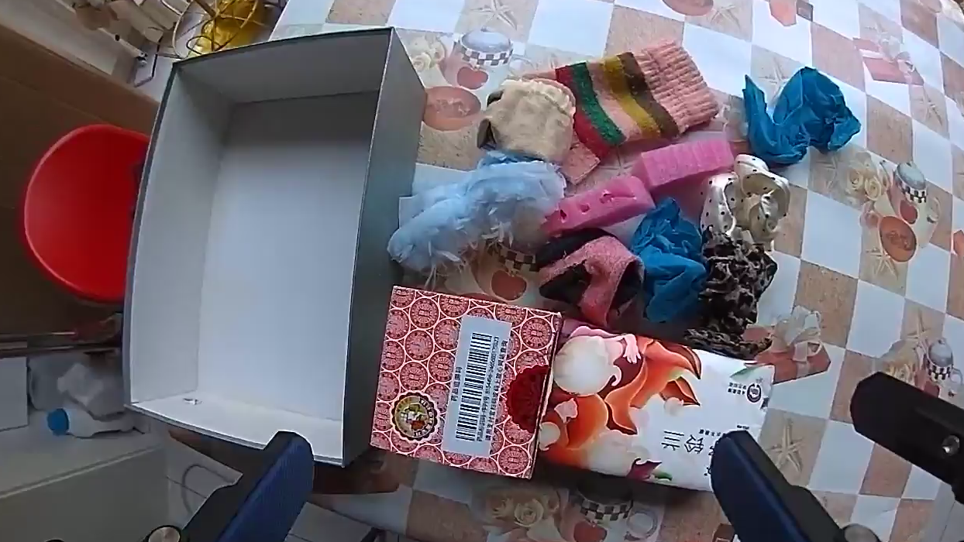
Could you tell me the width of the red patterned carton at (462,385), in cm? 7.6 centimeters
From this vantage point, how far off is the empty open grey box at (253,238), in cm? 36.8 centimeters
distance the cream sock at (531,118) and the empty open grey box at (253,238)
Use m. 0.255 meters
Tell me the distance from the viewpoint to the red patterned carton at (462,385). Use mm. 206 millimeters
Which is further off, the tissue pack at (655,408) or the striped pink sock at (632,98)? The striped pink sock
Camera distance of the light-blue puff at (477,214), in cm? 31.0 centimeters
